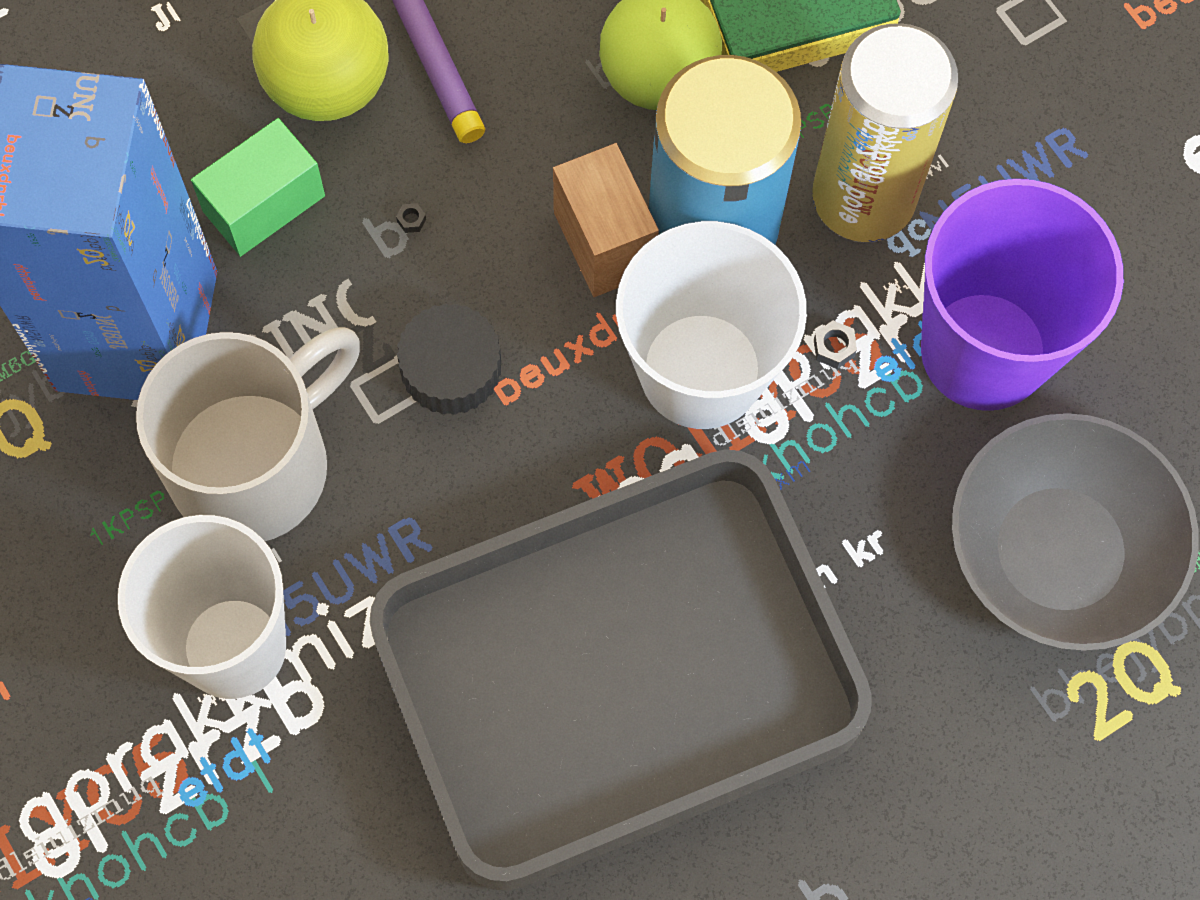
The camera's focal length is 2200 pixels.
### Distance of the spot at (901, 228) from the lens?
About 110.6 cm

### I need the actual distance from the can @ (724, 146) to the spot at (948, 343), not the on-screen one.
About 13.7 cm

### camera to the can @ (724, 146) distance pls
About 99.2 cm

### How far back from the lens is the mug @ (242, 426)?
About 107.2 cm

